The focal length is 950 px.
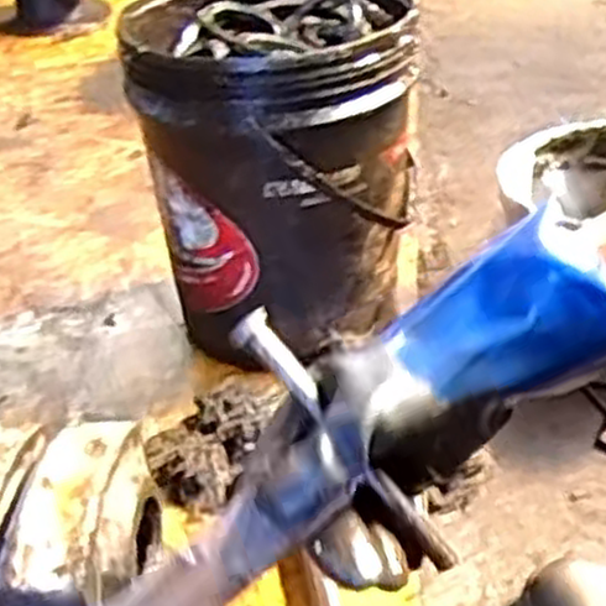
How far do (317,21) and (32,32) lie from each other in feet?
5.022

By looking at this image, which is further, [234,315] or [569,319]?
[234,315]

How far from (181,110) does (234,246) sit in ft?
0.508

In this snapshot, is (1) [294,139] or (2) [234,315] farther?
(2) [234,315]

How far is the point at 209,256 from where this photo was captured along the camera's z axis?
103.2cm

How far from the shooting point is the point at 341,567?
453mm

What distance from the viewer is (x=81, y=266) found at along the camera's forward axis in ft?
4.364

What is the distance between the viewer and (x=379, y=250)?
104.8 centimetres

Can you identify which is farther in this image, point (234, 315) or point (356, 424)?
point (234, 315)

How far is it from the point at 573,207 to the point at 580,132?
9.3cm

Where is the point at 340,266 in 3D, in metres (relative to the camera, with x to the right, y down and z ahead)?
(0.041, -0.040, 1.038)

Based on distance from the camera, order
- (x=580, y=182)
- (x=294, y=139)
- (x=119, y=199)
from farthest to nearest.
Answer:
(x=119, y=199) → (x=580, y=182) → (x=294, y=139)

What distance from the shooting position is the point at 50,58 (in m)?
2.212

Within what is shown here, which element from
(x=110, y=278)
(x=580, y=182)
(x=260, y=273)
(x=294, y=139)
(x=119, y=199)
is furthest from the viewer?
(x=119, y=199)

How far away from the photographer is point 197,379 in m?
1.117

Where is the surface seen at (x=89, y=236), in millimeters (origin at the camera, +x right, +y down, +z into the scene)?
(-316, -99, 1420)

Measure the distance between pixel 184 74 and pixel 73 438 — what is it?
0.351 metres

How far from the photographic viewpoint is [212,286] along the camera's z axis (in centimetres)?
106.2

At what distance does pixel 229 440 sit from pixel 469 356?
0.548 metres

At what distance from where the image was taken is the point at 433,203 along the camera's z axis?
4.641 feet

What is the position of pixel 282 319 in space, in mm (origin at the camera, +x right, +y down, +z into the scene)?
(-22, 18, 1053)

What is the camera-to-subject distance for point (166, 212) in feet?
3.478

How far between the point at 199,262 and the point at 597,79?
113.9 cm
